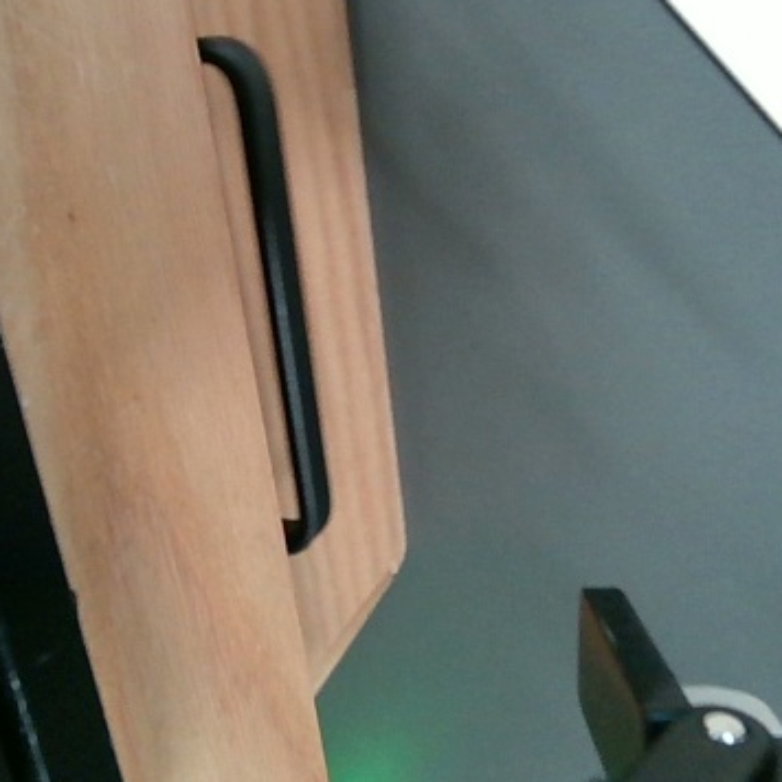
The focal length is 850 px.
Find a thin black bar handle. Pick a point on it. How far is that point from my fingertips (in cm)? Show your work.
Where the fingertips would meet: at (321, 603), depth ≈ 15.5 cm
Thin black bar handle: at (225, 53), depth ≈ 23.5 cm
Forward = object depth − fingertip depth = 23.5 − 15.5 = 8.0 cm
Right of the fingertips ≈ -3.2 cm
Down from the fingertips ≈ -12.5 cm
Straight-line distance = √(forward² + right² + down²) = √(8.0² + (-3.2)² + (-12.5)²) = 15.2 cm
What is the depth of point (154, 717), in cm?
17.6
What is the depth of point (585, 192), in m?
0.339
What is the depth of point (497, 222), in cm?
36.0
